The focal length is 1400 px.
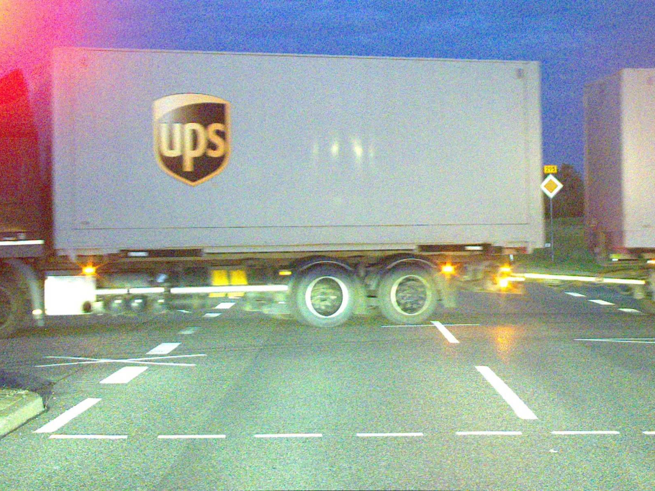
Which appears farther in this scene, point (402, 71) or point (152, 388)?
point (402, 71)

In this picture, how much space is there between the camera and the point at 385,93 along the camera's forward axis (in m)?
20.6

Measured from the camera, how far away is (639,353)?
1653 cm

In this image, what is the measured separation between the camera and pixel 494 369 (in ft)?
47.8

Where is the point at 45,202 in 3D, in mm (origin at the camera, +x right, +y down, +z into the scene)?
(-3861, -586, 19227)

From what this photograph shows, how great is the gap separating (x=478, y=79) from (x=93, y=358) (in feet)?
26.5

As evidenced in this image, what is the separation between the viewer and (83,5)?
19.3 metres

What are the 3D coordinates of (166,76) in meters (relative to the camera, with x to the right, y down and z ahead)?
(-2.26, -2.36, 19.68)

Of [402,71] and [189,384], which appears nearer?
[189,384]

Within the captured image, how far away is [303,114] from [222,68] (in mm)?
1350

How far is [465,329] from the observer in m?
20.3

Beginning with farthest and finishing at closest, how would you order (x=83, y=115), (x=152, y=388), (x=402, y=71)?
1. (x=402, y=71)
2. (x=83, y=115)
3. (x=152, y=388)

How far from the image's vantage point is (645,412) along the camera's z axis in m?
11.3

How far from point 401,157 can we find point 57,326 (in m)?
5.80

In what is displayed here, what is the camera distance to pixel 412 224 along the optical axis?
2074cm

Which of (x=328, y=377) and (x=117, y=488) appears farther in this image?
(x=328, y=377)

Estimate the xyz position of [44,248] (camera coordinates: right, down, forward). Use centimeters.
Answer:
(-385, 4, 1918)

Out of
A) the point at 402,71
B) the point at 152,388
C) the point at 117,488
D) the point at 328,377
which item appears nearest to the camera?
the point at 117,488

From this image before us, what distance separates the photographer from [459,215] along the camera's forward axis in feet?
68.8

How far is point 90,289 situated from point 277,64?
415 centimetres

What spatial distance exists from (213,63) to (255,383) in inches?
297

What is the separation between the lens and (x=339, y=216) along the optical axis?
67.0 ft

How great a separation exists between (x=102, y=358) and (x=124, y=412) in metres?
4.63
